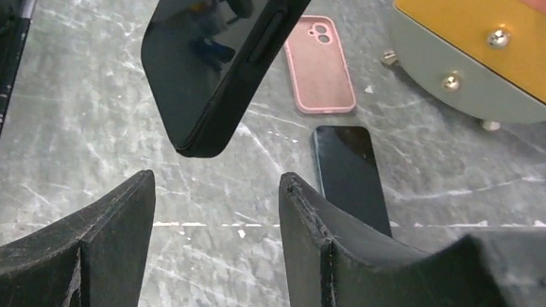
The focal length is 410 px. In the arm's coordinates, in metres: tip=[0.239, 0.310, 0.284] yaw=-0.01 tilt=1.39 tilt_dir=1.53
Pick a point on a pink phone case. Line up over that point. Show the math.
Pink phone case: pixel (313, 47)
Going straight down, the gripper lands at: (217, 181)
Gap right in the image ≈ 0.154 m
Gap up in the image ≈ 0.315 m
Image right, in the arm's axes = (cos(yaw), sin(yaw)) = (cos(-0.01), sin(-0.01)) = (1.000, -0.010)
Image up, in the arm's axes = (-sin(yaw), cos(yaw)) = (0.010, 1.000)
Move = gap right × image right + gap up × image up = 0.154 × (1.000, -0.010) + 0.315 × (0.010, 1.000) = (0.157, 0.313) m
Target = tip + move = (0.239, 0.310) + (0.157, 0.313) = (0.396, 0.623) m
Distance to move = √(0.157² + 0.313²) = 0.350 m
Lined up already (within 0.02 m)? 0.350 ≥ 0.02, so no
